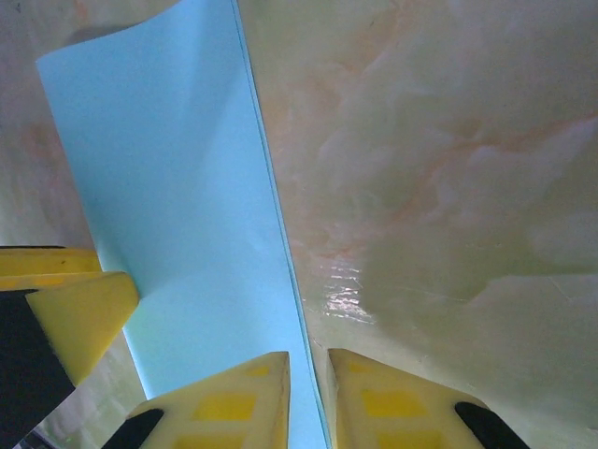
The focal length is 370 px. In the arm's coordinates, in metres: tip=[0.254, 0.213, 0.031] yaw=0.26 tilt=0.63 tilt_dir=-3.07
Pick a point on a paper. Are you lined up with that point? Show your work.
Paper: at (152, 100)
Going straight down, the gripper lands at: (346, 329)
Error right in the picture ≈ -0.074 m
Error up in the picture ≈ 0.066 m
Picture right, in the arm's axes = (cos(yaw), sin(yaw)) = (cos(0.26), sin(0.26)) = (0.966, 0.257)
Picture up, in the arm's axes = (-sin(yaw), cos(yaw)) = (-0.257, 0.966)
Move = error right × picture right + error up × picture up = -0.074 × (0.966, 0.257) + 0.066 × (-0.257, 0.966) = (-0.088, 0.045) m
Goal = tip + move = (0.254, 0.213) + (-0.088, 0.045) = (0.166, 0.258) m
Length of the move = √((-0.088)² + 0.045²) = 0.099 m
Lined up (within 0.02 m)? 0.099 ≥ 0.02, so no
